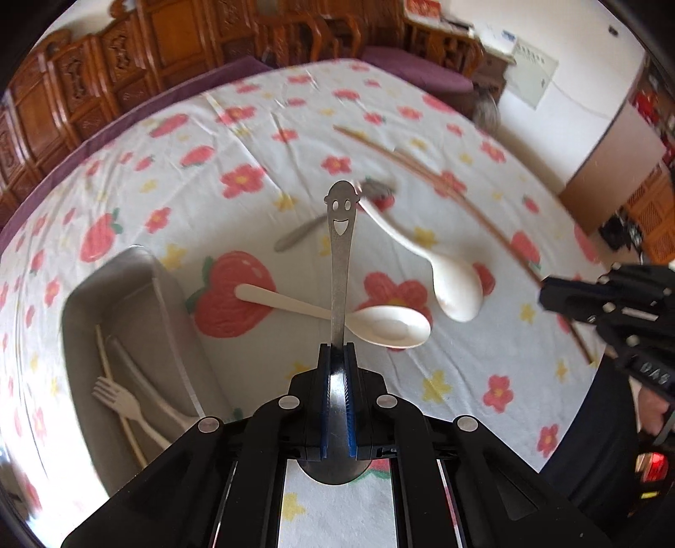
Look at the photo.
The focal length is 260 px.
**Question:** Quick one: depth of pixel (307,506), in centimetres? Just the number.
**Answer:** 14.1

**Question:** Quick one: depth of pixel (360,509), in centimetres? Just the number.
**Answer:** 14.1

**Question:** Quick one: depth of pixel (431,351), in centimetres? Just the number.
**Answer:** 19.8

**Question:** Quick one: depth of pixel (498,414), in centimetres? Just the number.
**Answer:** 17.6

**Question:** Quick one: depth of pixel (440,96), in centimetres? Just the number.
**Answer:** 75.6

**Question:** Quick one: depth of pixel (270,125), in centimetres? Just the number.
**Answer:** 31.4

